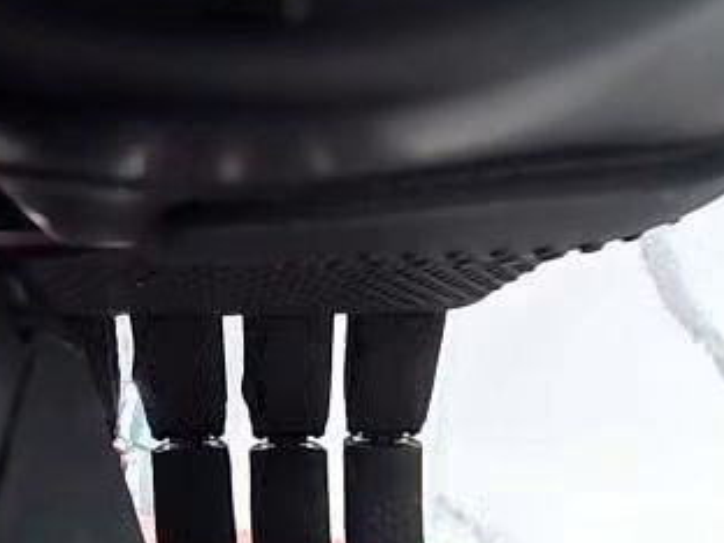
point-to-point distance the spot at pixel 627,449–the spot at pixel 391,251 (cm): 37.6
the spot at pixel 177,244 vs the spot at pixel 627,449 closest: spot at pixel 177,244
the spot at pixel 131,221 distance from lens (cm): 6.2
